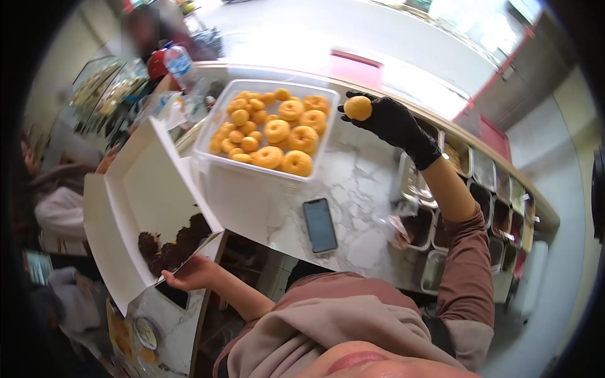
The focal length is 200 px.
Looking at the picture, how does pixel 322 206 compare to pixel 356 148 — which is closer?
pixel 322 206

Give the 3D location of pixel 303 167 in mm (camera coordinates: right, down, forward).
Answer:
(-14, -62, 454)

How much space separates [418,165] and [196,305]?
71.7 cm

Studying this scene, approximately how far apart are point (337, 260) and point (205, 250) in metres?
0.394

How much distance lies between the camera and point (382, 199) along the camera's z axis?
1.804 feet

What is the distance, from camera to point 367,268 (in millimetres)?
508

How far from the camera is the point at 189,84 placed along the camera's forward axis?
0.597m

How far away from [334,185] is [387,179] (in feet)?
0.566

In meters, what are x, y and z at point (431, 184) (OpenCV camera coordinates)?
(0.220, -0.017, 0.303)

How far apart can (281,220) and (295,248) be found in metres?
0.088

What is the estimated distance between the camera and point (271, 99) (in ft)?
1.782

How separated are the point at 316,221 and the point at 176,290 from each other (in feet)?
1.670

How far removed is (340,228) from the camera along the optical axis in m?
0.537

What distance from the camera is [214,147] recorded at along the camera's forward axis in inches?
19.93

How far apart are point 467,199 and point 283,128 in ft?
1.485

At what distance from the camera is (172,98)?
540 millimetres

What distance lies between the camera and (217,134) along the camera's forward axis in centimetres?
51.6

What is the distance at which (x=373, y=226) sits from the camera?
1.772 ft

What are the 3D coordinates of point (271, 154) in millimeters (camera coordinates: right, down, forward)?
(-94, -99, 468)
